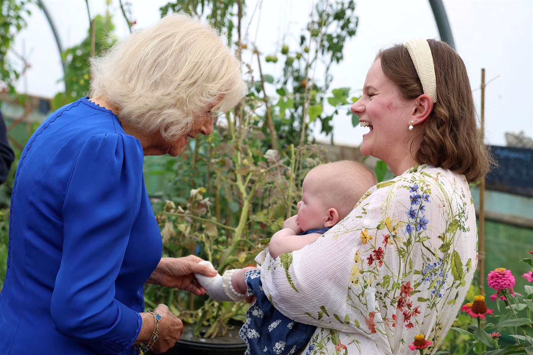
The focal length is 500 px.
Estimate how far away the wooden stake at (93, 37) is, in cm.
298.6
